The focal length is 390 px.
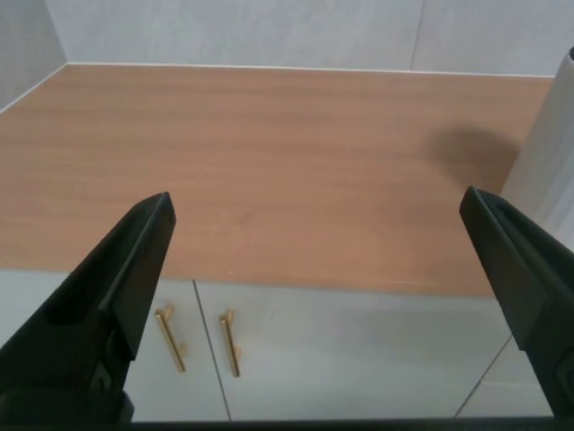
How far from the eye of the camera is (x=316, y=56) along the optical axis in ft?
2.847

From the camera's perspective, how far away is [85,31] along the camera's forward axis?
0.863 m

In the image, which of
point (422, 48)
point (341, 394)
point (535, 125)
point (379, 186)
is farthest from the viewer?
point (422, 48)

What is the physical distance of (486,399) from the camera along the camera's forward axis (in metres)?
0.662

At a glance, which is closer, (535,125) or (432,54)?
(535,125)

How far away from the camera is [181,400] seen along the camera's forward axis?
2.432 feet

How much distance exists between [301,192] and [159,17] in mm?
575

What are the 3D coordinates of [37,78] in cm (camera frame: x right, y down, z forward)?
(-52.8, -29.0, 82.0)

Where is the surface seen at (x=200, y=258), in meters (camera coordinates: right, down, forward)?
(-0.098, 0.048, 0.442)

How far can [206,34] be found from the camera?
0.850 m

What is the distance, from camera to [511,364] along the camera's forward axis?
0.563m

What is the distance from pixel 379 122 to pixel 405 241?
30.0 centimetres

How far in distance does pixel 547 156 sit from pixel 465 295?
0.172 meters

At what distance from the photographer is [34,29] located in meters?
0.803

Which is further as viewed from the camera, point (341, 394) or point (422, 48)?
point (422, 48)

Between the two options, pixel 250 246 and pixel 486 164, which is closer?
pixel 250 246

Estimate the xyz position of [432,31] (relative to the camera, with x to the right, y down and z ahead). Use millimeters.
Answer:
(310, -390, 815)

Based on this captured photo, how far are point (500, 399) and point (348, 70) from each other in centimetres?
72.8

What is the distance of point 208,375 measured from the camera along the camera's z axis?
25.35 inches

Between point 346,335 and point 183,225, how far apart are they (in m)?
0.260

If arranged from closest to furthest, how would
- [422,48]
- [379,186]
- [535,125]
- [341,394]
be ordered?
1. [535,125]
2. [379,186]
3. [341,394]
4. [422,48]

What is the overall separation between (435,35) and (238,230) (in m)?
0.648

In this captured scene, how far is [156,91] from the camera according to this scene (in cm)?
78.8
